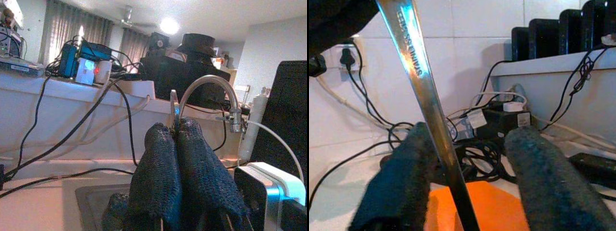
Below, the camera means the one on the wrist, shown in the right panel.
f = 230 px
Is the utensil at (423, 90) less than 20 centimeters from the camera? Answer yes or no.
=> Yes
For this image, determine the depth of the spot at (427, 192).
=> 7.3 centimeters
Which is nearest the camera out of the spot at (416, 189) and the spot at (328, 143)?
=> The spot at (416, 189)
What is the distance between the camera and the spot at (328, 6)?
=> 7.4 centimeters
Could you estimate how far the spot at (329, 115) is from the camera?
=> 58.7 centimeters
Tell me the distance from the viewpoint to the spot at (467, 49).
=> 72.9 centimeters
How far does the camera sit from the spot at (545, 21)?
=> 62.2 centimeters
